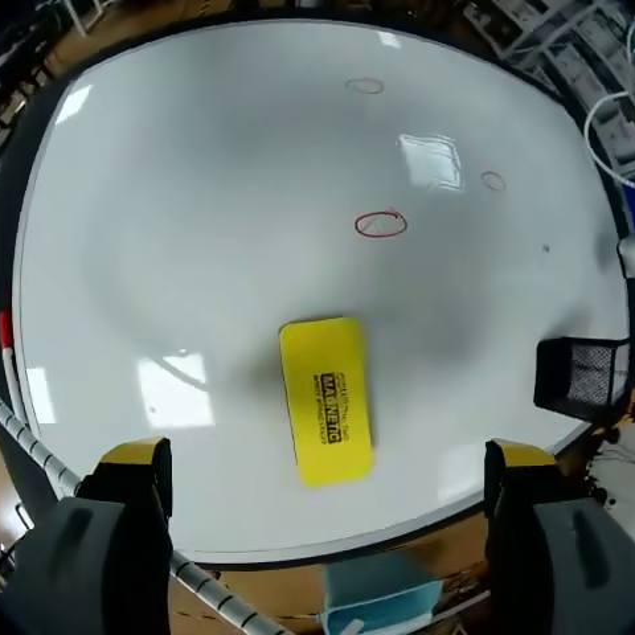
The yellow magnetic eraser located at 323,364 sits 16.3 centimeters from the camera.
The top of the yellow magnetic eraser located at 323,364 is 2.8 centimeters above the work surface.
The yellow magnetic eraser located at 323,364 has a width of 4.9 centimeters.
